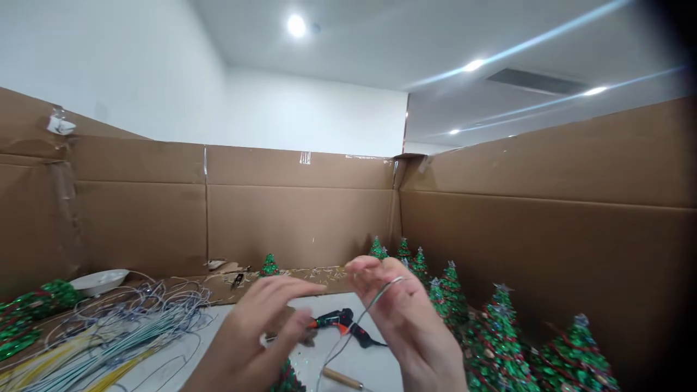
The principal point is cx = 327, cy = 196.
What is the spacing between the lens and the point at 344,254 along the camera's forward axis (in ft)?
2.49

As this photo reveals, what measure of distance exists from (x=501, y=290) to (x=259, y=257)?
0.71m

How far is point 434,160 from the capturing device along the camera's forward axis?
0.60 m

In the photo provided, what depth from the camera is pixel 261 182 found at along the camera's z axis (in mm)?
639

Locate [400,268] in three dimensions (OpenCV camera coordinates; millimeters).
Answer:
(71, 94, 169)

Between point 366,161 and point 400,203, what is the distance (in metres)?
0.29

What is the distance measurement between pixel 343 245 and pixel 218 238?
49.3cm

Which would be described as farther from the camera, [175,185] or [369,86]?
[369,86]

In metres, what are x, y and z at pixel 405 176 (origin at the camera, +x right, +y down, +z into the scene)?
(0.336, -0.110, 0.740)

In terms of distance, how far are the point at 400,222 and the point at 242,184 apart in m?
0.70

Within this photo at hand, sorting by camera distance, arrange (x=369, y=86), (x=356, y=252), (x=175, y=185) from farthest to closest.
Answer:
(x=369, y=86) → (x=356, y=252) → (x=175, y=185)

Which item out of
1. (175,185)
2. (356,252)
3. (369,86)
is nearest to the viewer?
(175,185)

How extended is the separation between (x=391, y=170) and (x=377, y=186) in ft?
0.36

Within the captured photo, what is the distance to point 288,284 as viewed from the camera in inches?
6.86

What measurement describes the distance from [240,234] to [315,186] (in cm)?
37.2

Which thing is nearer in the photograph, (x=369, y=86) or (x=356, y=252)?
(x=356, y=252)

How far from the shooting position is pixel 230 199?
0.62 metres

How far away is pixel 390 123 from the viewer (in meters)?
1.91

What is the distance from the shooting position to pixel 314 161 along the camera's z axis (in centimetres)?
65.9

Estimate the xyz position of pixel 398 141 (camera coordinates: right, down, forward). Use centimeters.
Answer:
(88.2, -90.2, 214.4)

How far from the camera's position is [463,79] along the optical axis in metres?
1.85

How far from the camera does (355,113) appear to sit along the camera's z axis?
163.5cm
